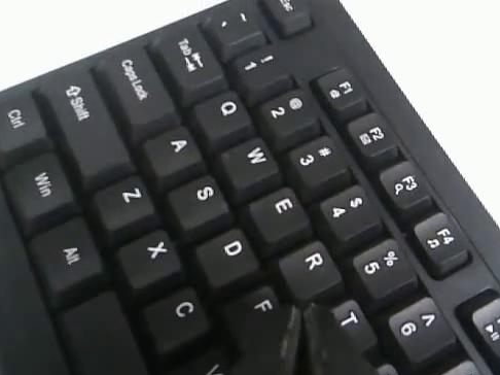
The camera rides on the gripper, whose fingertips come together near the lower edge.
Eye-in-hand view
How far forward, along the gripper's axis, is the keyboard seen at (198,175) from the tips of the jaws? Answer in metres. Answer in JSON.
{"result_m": 0.048}

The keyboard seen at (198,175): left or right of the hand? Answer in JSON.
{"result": "left"}

